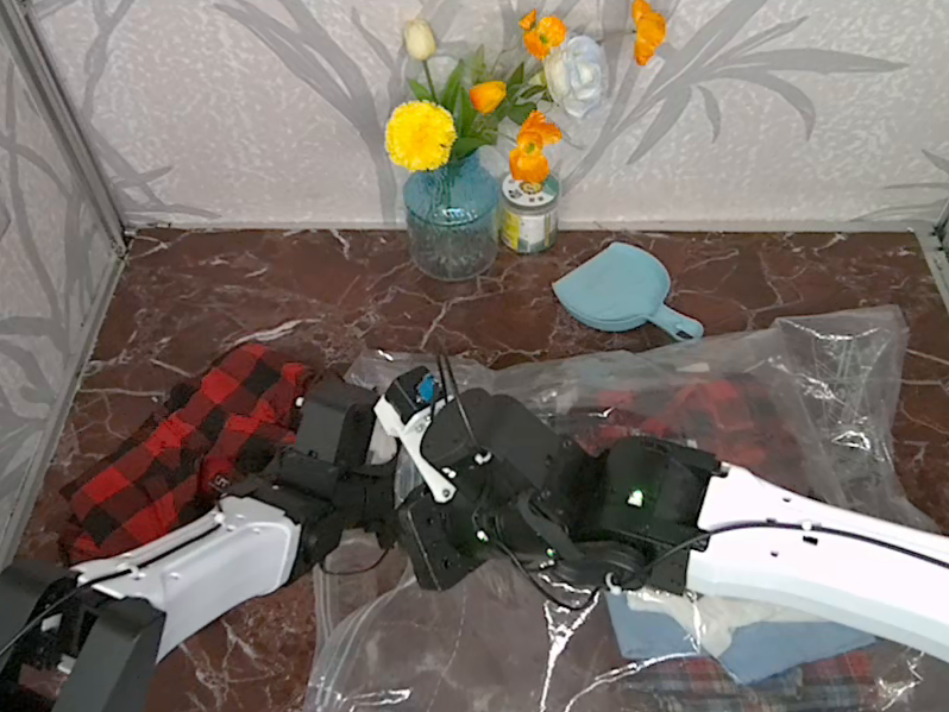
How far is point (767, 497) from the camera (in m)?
0.49
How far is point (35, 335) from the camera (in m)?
1.08
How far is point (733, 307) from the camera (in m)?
1.15
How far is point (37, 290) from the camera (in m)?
1.09
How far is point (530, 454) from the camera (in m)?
0.52
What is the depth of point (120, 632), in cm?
44.9
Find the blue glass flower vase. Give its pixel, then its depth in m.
(454, 237), 1.114 m
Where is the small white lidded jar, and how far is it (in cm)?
(529, 227), 117.7 cm
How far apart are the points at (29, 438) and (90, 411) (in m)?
0.10
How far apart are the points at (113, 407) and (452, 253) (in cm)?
45.3
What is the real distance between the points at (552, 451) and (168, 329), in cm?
75.2
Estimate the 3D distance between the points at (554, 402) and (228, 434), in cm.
37.2
